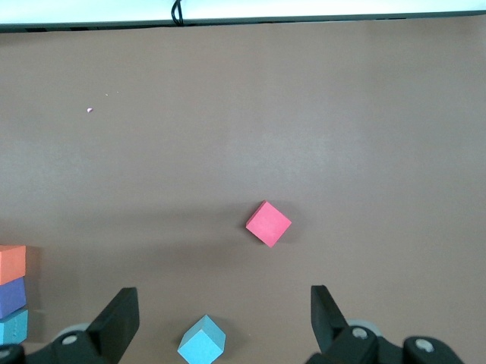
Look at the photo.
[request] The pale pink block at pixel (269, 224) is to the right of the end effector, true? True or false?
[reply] true
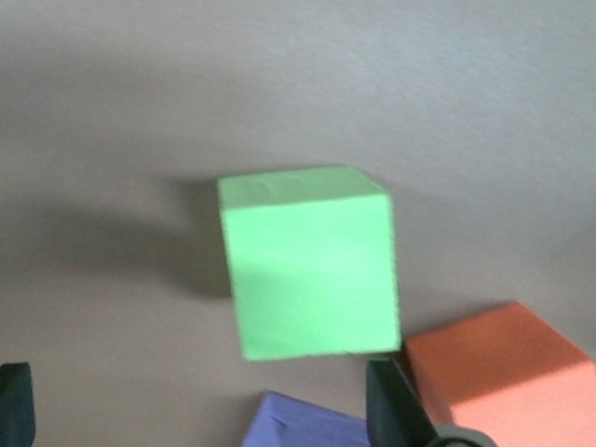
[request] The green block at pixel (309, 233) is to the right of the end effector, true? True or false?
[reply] true
